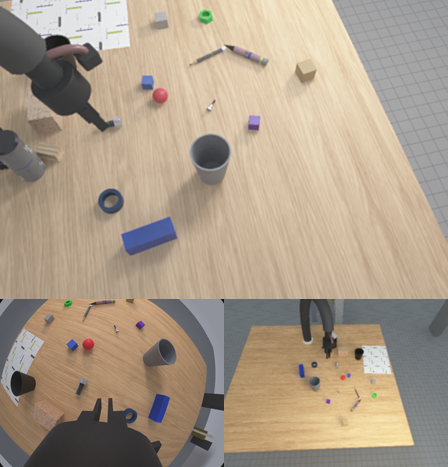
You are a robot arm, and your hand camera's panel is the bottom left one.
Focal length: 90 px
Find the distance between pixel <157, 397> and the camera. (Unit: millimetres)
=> Around 279 mm.
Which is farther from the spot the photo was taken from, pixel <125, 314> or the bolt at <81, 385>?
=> Pixel <125, 314>.
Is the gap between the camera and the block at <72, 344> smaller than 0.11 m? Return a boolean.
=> False
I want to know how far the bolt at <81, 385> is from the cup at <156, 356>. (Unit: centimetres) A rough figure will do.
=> Around 22 cm.
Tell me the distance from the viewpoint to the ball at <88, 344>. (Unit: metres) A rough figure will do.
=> Around 0.22 m.
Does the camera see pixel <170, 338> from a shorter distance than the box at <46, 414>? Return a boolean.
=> False
